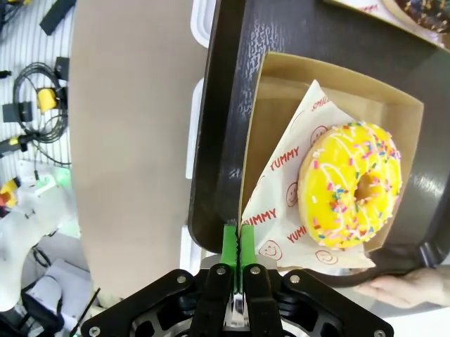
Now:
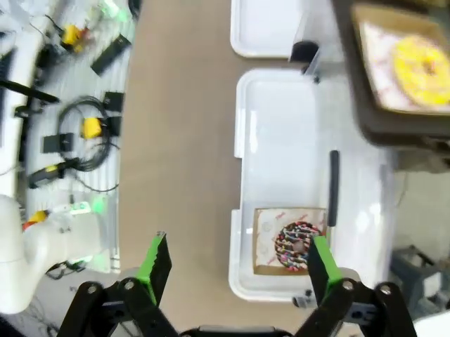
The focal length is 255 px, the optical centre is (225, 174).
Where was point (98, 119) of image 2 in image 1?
[52, 89]
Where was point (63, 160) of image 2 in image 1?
[24, 133]
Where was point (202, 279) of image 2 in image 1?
[157, 268]
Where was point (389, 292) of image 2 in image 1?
on the gripper
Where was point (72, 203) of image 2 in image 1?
[37, 178]
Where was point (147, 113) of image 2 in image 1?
[92, 109]
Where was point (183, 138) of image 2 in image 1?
[131, 143]
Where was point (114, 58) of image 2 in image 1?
[66, 13]
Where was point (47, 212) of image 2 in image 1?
[17, 181]
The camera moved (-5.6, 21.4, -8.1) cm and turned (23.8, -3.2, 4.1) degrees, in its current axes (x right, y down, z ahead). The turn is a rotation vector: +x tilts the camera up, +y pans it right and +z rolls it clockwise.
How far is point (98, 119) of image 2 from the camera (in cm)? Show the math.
Same point in image 1: (52, 89)
Lens distortion: too large to triangulate
Depth ≈ 67.7 cm
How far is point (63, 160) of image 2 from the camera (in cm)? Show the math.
Same point in image 1: (24, 133)
Lens distortion: too large to triangulate
Depth ≈ 69.3 cm
